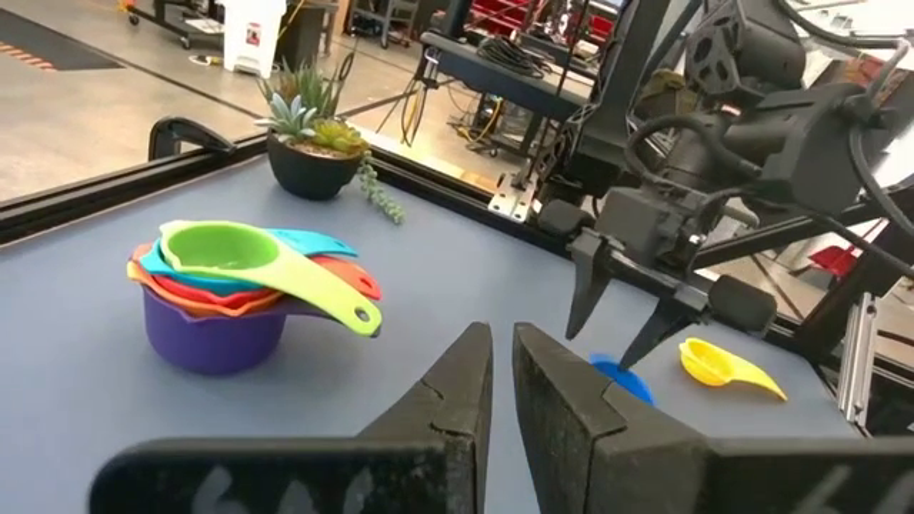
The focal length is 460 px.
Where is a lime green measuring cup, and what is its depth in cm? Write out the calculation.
Location: (210, 249)
Endpoints: (160, 229), (371, 303)
Span in pixels = sqrt((371 - 160)^2 + (303 - 229)^2) = 224 px
Physical span ≈ 12.5 cm
Distance from the camera = focal length * physical span / span in pixels = 460 * 12.5 / 224 = 25.7 cm
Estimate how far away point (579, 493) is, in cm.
6.2
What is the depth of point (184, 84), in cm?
317.8
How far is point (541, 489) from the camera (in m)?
0.080
